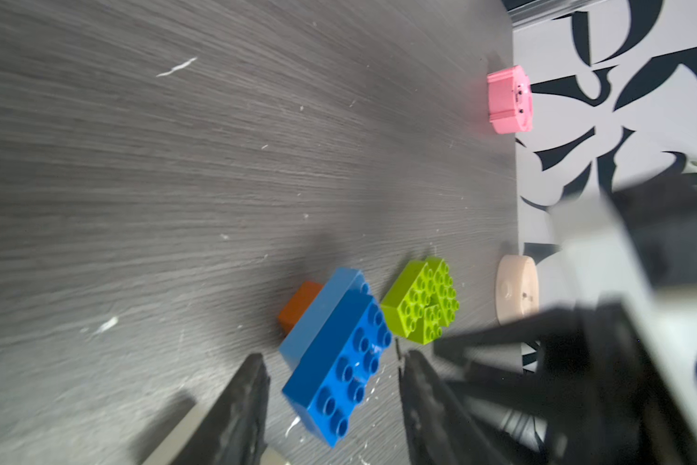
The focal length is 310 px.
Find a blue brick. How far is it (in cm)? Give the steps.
Pixel: (341, 360)
Edge pixels: (309, 345), (367, 381)
Span in pixels = sqrt((367 - 309)^2 + (381 - 345)^2) = 68 px
Physical span: about 3.4 cm
Depth = focal length * physical span / span in pixels = 310 * 3.4 / 68 = 15.5 cm
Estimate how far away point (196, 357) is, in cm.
16.0
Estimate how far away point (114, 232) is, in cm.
13.7
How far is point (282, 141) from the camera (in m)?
0.21
